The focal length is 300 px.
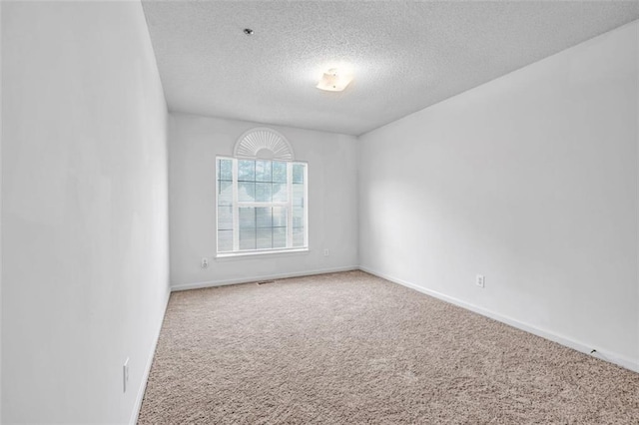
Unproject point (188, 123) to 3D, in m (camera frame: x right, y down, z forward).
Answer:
(-1.74, -1.18, 3.99)

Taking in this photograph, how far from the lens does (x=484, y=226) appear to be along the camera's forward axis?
9.91 feet

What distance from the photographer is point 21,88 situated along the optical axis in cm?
58

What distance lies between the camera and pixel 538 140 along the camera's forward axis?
255cm

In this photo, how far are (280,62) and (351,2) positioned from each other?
0.90 m

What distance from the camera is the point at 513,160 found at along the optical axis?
2.75 metres

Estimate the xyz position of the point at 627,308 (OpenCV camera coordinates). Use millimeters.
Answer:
(2102, 658, 2057)

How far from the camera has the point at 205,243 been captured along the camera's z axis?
4117mm

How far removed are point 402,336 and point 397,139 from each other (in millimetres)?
2708

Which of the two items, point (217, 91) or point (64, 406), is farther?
point (217, 91)

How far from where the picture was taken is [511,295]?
278 cm

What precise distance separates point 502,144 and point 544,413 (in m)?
2.18

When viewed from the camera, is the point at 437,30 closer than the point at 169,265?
Yes

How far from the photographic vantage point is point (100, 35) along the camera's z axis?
1.07 meters

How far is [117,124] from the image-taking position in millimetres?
1287

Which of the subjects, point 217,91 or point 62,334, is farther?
point 217,91

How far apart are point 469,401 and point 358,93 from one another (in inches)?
113

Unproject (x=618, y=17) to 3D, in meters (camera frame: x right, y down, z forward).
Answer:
(1.97, -1.29, 1.99)

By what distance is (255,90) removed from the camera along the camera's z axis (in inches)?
125

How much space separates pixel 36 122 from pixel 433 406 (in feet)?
6.69

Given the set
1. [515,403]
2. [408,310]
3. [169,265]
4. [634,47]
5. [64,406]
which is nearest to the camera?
[64,406]

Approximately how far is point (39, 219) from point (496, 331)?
3.10 m

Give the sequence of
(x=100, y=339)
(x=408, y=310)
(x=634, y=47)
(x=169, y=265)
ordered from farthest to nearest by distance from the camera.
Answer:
(x=169, y=265) > (x=408, y=310) > (x=634, y=47) > (x=100, y=339)
